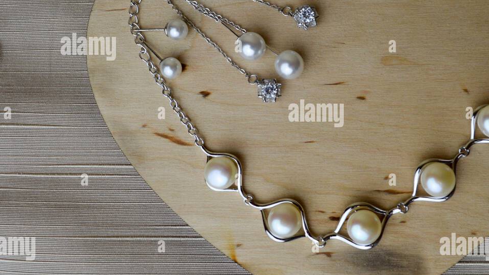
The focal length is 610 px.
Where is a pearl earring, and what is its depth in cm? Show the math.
Position in the image: (166, 64)
Opposite edges: (143, 43), (178, 75)
Size in the image = sqrt((178 - 143)^2 + (75 - 43)^2) = 47 px
Real size ≈ 1.5 cm
Distance = focal length * real size / size in the image = 610 * 1.5 / 47 = 19.5 cm
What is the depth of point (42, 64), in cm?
21.0
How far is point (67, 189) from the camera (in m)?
0.207
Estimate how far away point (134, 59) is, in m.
0.195
